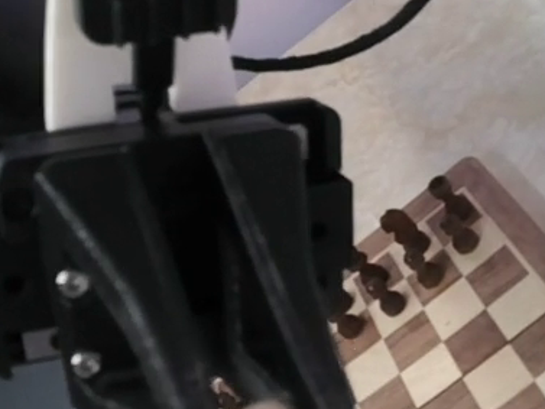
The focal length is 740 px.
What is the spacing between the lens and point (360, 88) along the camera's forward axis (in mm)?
674

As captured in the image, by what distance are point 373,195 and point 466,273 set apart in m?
0.151

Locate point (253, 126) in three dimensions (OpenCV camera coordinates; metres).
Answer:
(-0.004, -0.019, 0.177)

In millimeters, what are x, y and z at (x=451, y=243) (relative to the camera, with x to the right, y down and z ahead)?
(111, 24, 453)

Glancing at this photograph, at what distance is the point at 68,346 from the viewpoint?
0.168 metres

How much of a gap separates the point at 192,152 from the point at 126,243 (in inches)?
1.74

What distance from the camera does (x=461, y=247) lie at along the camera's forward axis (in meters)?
0.440

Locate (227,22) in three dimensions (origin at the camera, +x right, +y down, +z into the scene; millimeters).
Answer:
(-10, -41, 162)

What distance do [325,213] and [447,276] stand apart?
0.253 m

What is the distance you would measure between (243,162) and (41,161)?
0.047 meters

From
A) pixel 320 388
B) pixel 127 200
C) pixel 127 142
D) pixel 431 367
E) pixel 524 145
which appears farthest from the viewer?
pixel 524 145

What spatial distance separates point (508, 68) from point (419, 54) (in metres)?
0.107

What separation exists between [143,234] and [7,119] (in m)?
0.122

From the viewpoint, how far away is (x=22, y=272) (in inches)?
6.96

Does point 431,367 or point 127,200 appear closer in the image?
point 127,200

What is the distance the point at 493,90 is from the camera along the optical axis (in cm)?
55.1

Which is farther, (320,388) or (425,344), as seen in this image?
(425,344)

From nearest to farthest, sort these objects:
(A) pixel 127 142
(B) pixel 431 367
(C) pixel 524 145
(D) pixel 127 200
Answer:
(D) pixel 127 200 < (A) pixel 127 142 < (B) pixel 431 367 < (C) pixel 524 145

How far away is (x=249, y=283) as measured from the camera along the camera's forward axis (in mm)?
153

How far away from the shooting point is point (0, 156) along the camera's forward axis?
0.166 m

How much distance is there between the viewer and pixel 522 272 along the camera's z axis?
1.328 feet

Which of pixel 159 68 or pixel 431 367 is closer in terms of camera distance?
pixel 159 68

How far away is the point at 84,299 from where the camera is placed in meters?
0.160
